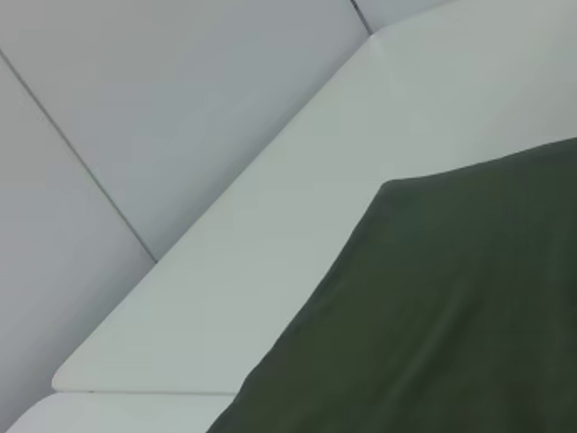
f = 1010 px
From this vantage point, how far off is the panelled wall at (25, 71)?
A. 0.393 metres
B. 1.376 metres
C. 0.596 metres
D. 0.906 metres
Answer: D. 0.906 metres
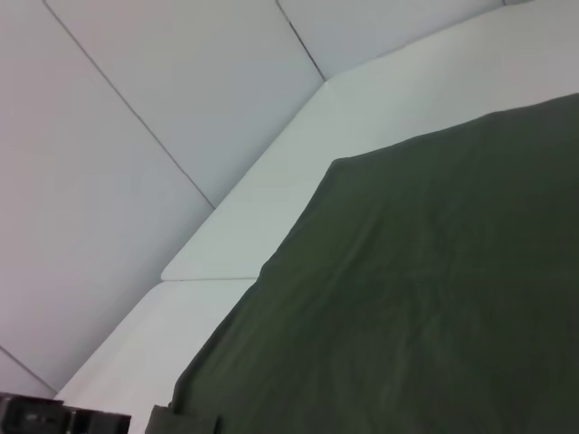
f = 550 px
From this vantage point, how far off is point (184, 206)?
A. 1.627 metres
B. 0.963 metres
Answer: B. 0.963 metres
